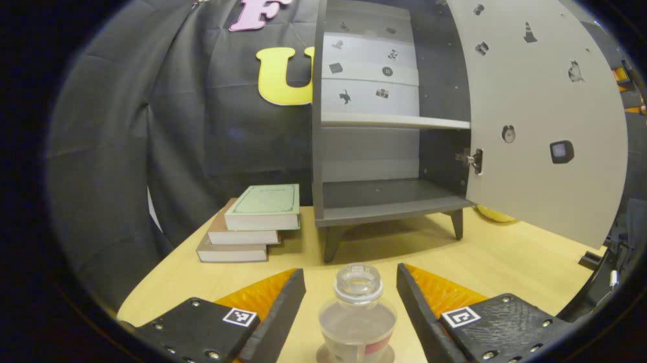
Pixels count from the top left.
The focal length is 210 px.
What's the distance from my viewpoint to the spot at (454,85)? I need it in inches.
16.5
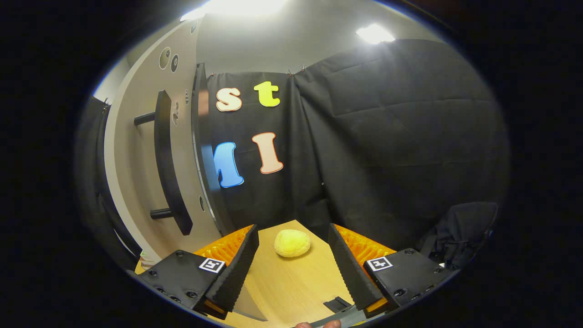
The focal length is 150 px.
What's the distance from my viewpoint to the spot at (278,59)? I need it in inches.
42.0
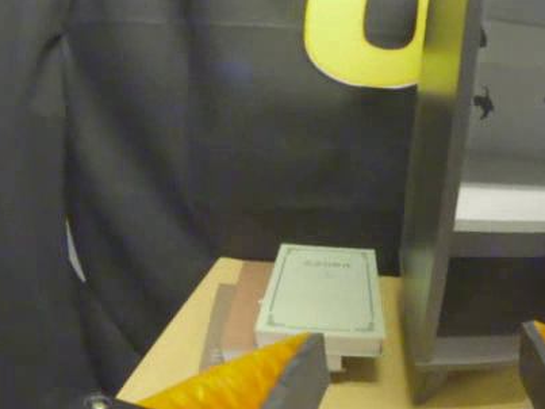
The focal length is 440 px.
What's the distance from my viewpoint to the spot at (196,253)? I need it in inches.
36.2
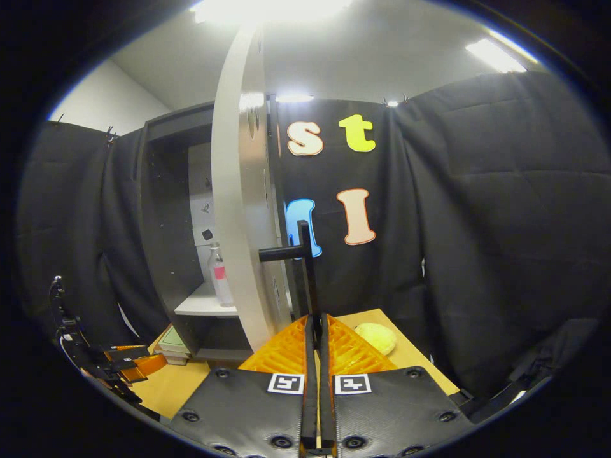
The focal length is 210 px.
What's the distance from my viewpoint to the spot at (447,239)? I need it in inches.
28.9
